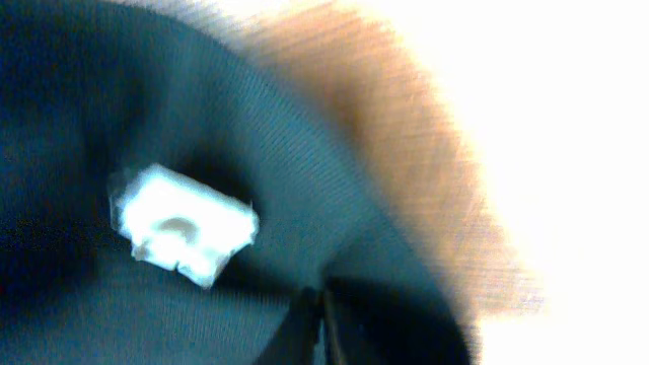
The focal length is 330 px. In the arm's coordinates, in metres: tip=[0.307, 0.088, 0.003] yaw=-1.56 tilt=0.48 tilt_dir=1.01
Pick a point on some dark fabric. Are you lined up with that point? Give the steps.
Dark fabric: at (254, 153)
Where the gripper would land: (335, 284)
Offset right in the picture ≈ -0.029 m
Offset up in the picture ≈ 0.041 m
Picture right, in the arm's axes = (cos(yaw), sin(yaw)) = (cos(-1.56), sin(-1.56)) = (0.011, -1.000)
Picture up, in the arm's axes = (-sin(yaw), cos(yaw)) = (1.000, 0.011)
Move = offset right × picture right + offset up × picture up = -0.029 × (0.011, -1.000) + 0.041 × (1.000, 0.011) = (0.041, 0.029) m
Goal = tip + move = (0.307, 0.088) + (0.041, 0.029) = (0.348, 0.117) m
Distance to move = √(0.041² + 0.029²) = 0.050 m
Lined up (within 0.02 m)? 0.050 ≥ 0.02, so no
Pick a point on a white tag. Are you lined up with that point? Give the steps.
White tag: at (182, 227)
Where the gripper would land: (335, 284)
Offset right in the picture ≈ -0.056 m
Offset up in the picture ≈ 0.014 m
Picture right, in the arm's axes = (cos(yaw), sin(yaw)) = (cos(-1.56), sin(-1.56)) = (0.011, -1.000)
Picture up, in the arm's axes = (-sin(yaw), cos(yaw)) = (1.000, 0.011)
Move = offset right × picture right + offset up × picture up = -0.056 × (0.011, -1.000) + 0.014 × (1.000, 0.011) = (0.013, 0.056) m
Goal = tip + move = (0.307, 0.088) + (0.013, 0.056) = (0.320, 0.144) m
Distance to move = √(0.013² + 0.056²) = 0.057 m
Lined up (within 0.02 m)? 0.057 ≥ 0.02, so no
